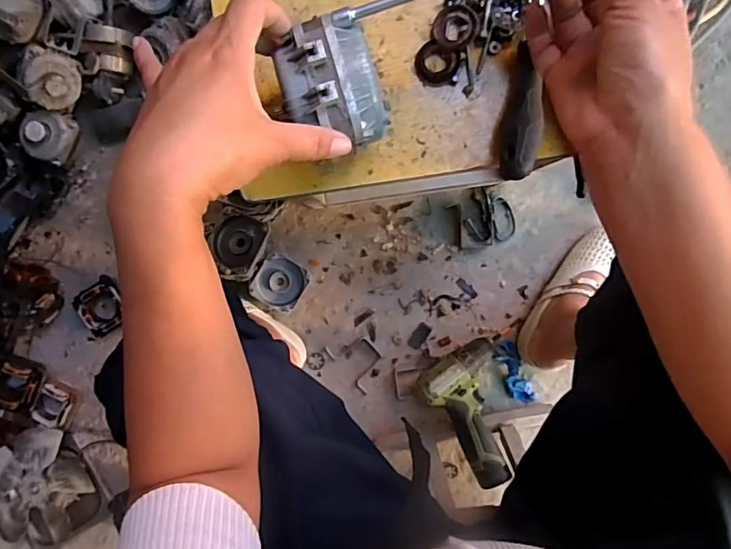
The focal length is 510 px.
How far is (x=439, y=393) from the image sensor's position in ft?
2.58

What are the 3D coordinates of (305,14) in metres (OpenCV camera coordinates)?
(-0.047, -0.204, 0.395)

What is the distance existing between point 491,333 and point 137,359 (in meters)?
0.65

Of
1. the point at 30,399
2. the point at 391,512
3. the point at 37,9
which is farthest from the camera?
the point at 30,399

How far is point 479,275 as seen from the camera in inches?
33.47

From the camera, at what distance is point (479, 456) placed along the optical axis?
2.526 feet

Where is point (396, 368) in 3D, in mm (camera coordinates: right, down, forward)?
(50, 157, 850)

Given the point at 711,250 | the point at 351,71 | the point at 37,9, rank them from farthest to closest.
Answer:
the point at 37,9
the point at 351,71
the point at 711,250

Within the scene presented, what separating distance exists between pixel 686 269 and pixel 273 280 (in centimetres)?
62.4

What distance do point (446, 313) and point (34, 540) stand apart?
0.81 meters

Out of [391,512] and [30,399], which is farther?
[30,399]

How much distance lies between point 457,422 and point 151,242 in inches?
25.72

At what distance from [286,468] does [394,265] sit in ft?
1.62

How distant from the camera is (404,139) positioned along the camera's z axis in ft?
1.32

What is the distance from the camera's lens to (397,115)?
404 millimetres

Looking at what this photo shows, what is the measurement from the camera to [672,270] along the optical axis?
0.30 meters

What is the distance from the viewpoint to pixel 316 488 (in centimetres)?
41.7

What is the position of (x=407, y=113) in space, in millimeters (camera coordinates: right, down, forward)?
(32, -126, 403)

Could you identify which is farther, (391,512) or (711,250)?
(391,512)

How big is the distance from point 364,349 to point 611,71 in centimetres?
62.2

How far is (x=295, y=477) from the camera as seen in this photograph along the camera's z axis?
39.9cm

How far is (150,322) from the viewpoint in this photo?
267 mm
